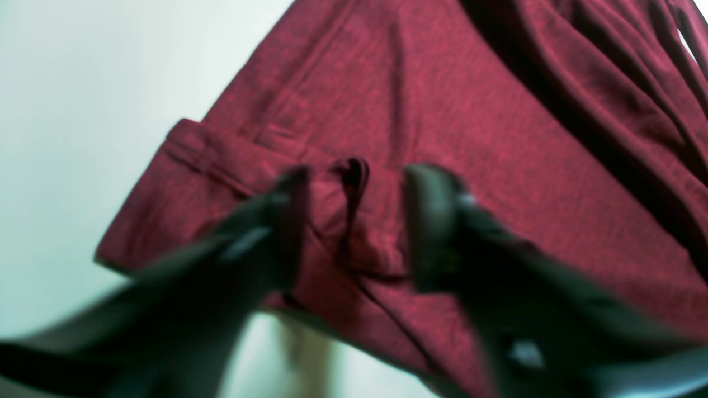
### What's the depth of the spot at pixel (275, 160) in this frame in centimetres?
14.0

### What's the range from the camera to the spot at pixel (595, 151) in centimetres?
18.7

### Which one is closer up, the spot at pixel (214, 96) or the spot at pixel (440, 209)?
spot at pixel (440, 209)

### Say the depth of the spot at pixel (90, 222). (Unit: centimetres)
12.5

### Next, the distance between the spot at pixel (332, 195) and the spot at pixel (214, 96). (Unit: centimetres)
7.1

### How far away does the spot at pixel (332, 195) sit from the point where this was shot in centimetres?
14.5

